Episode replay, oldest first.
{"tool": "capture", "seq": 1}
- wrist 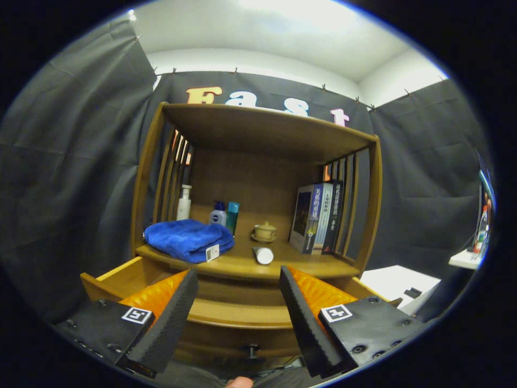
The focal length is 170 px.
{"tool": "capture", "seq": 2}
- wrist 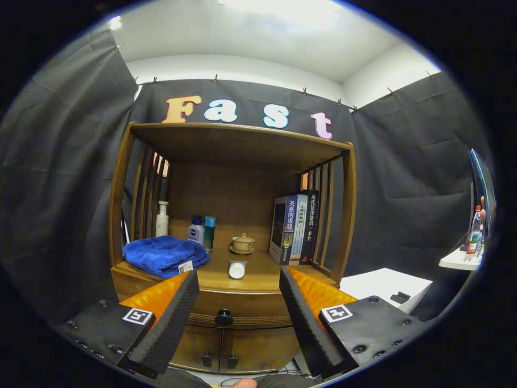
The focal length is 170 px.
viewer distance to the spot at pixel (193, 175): 72.8 centimetres
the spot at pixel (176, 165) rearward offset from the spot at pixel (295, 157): 11.7 centimetres
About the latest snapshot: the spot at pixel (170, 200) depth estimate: 70.4 centimetres
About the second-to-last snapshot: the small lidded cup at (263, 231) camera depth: 60.0 centimetres
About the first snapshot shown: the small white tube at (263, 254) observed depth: 39.8 centimetres
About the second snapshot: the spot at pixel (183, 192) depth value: 71.7 centimetres
